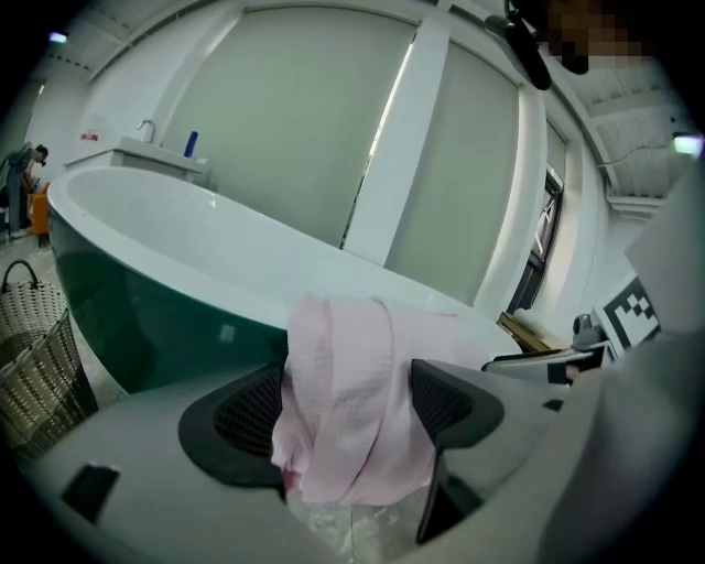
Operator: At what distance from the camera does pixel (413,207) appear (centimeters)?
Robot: About 87.2 centimeters
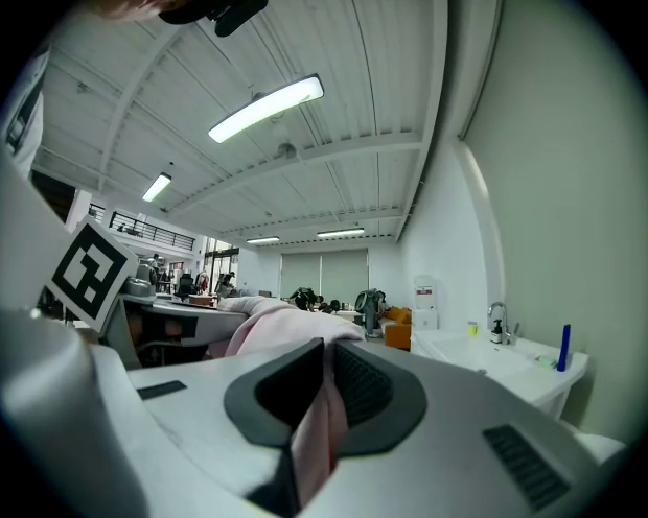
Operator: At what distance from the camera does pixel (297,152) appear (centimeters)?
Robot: About 152.4 centimeters
